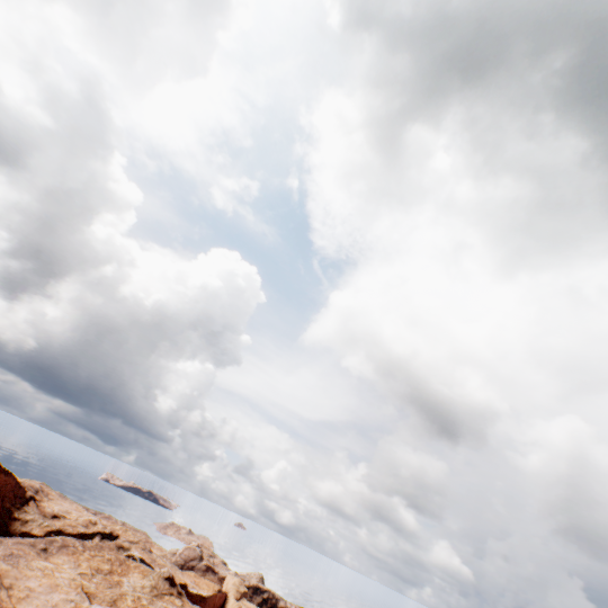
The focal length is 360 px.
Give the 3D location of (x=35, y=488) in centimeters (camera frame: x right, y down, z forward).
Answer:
(-5321, 3687, 7143)

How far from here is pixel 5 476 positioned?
5682 centimetres

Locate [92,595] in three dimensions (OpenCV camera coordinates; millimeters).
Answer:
(-25346, 35208, 42531)

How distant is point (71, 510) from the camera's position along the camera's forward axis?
75.3 m

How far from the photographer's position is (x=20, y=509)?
6157cm

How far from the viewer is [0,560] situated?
1472 inches

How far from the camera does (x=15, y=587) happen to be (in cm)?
3520

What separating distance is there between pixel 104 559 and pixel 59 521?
801 inches

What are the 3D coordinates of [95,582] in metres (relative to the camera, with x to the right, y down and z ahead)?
(-27.75, 37.31, 47.13)

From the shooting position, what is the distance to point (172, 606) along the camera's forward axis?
48873mm

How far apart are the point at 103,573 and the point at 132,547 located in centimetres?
1520

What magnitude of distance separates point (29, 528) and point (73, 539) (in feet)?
35.5

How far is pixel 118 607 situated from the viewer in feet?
128

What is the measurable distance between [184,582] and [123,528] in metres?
20.1

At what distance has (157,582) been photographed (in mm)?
54516

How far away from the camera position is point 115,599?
40.1 m

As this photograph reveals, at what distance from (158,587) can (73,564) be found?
43.0 ft
